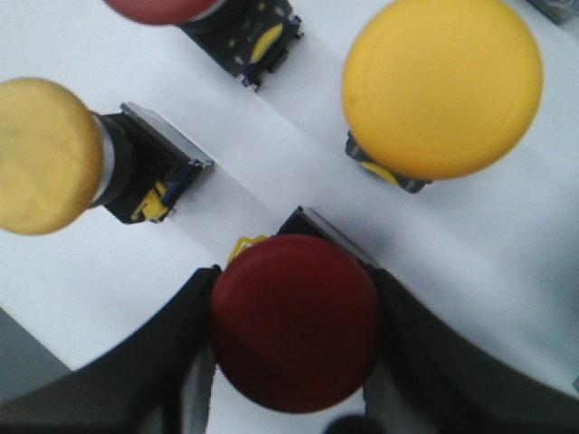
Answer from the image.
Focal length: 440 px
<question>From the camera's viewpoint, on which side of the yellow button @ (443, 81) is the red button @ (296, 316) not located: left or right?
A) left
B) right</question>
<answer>B</answer>
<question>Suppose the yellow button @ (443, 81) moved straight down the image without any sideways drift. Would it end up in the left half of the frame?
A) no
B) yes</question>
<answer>A</answer>
